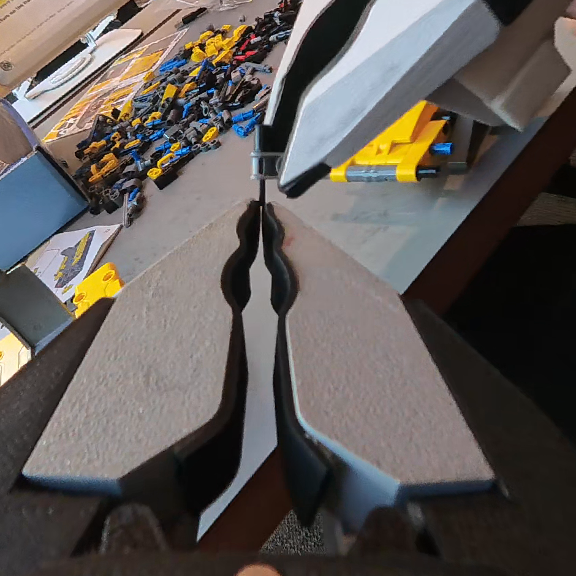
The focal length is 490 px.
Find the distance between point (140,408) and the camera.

7.4 centimetres

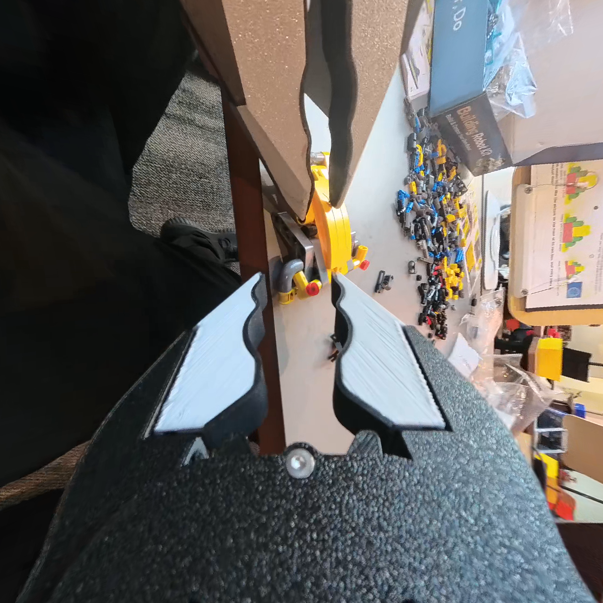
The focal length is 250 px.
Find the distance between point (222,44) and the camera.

7.3 centimetres

